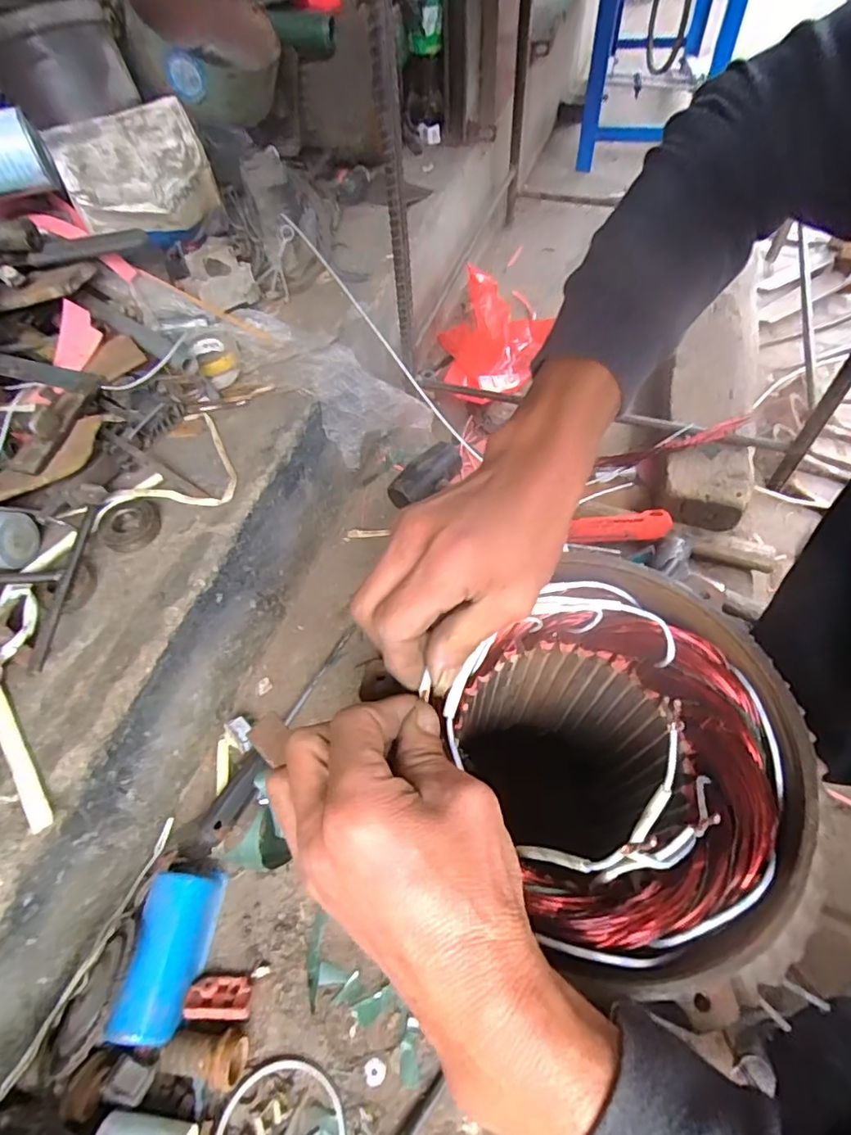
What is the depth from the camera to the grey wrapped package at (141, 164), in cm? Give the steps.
Opposite edges: (67, 195), (204, 151)
Physical size across the line of sight ≈ 15.8 cm
Apparent size = √((204 − 67)² + (195 − 151)²) = 144 px
Focal length ≈ 540 px
Distance from the camera = focal length × physical size / apparent size = 540 × 15.8 / 144 = 59.2 cm
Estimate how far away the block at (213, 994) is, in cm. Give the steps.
Opposite edges: (185, 998), (251, 998)
Physical size across the line of sight ≈ 5.4 cm
Apparent size = 251 − 185 = 66 px
Distance from the camera = focal length × physical size / apparent size = 540 × 5.4 / 66 = 44.2 cm
